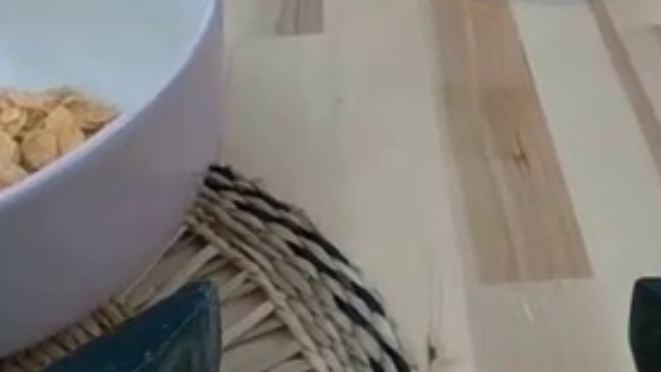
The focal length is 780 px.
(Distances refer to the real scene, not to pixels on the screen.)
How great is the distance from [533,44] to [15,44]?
21.7 centimetres

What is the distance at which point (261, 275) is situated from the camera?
261 mm

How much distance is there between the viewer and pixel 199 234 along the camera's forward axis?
0.906ft

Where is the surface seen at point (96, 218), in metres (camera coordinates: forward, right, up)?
(0.187, -0.056, -0.008)

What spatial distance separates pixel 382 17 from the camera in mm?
370

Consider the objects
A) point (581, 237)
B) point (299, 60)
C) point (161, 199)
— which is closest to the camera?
point (161, 199)

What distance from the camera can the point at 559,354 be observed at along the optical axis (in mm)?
235

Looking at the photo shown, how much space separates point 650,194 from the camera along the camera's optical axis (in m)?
0.276

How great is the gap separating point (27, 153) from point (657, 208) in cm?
21.6

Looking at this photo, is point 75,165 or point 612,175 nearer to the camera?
point 75,165

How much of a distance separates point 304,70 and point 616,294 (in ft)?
0.552

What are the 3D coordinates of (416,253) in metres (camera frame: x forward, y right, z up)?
(0.268, 0.030, -0.024)

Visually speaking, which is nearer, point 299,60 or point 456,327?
point 456,327

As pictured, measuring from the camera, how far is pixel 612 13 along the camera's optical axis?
14.06 inches

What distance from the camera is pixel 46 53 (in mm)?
298

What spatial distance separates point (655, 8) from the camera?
0.356m

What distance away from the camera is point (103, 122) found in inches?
11.01

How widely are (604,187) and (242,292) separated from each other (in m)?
0.137

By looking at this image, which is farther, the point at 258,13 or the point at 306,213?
the point at 258,13

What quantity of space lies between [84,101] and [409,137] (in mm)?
124

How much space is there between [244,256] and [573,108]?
0.485 ft

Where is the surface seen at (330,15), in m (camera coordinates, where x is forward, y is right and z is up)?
(0.376, 0.000, 0.083)

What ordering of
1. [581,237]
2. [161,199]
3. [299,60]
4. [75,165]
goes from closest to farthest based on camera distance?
[75,165] < [161,199] < [581,237] < [299,60]
